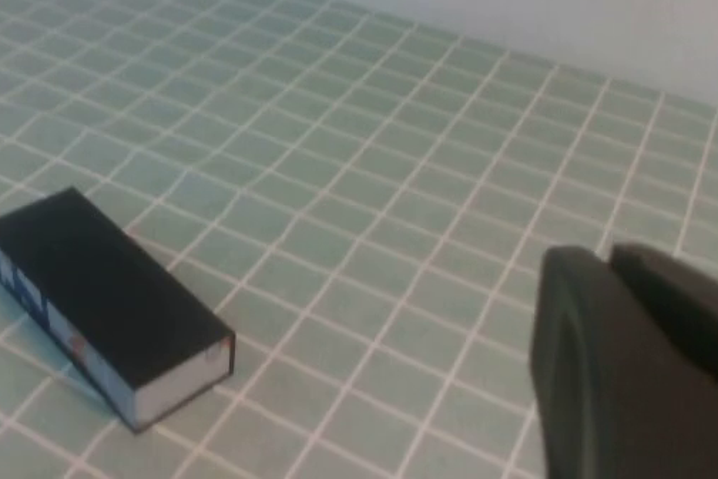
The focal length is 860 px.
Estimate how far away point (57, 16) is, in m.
0.881
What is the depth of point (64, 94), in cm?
75.9
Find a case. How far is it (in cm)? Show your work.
Location: (106, 301)
Endpoints: (57, 343), (152, 258)
Apparent span = √((152 − 57)² + (343 − 258)²) = 127 px
Physical span ≈ 7.4 cm
Depth = focal length × physical span ÷ apparent span = 860 × 7.4 ÷ 127 = 50.1 cm
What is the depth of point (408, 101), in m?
0.797
